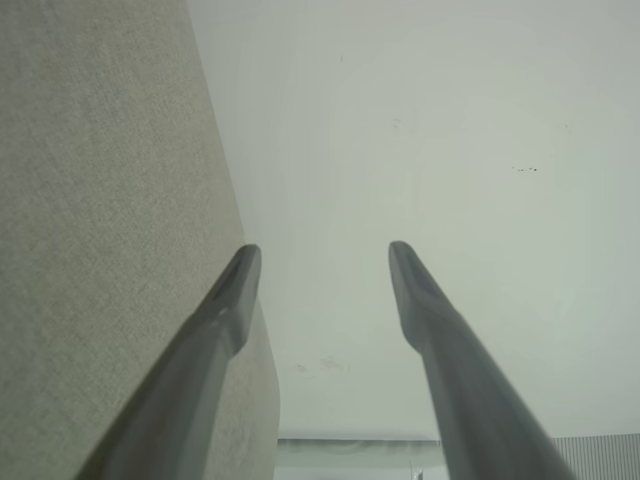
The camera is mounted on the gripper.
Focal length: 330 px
> i need the depth for the spot at pixel column 5, row 323
Give it in inches. A rough figure will do. Just the number.
5
> Pick the nearer of the spot at pixel column 445, row 206 and the spot at pixel column 214, row 52.
spot at pixel column 214, row 52
> Range to the spot at pixel column 128, row 377, in inches? A rough figure will do. Just the number.
8
